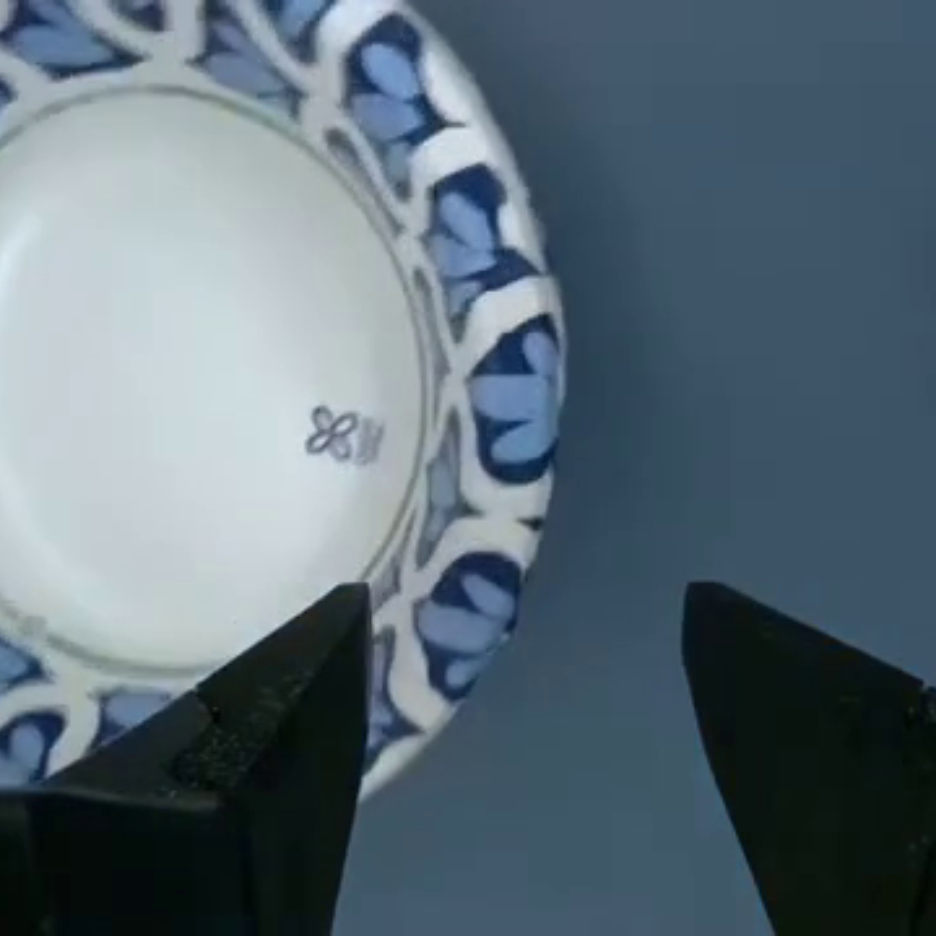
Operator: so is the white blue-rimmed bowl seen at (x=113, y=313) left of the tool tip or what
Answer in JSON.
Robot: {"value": true}
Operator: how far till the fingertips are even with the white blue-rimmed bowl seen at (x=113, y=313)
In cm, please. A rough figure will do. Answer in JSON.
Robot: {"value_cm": 8}
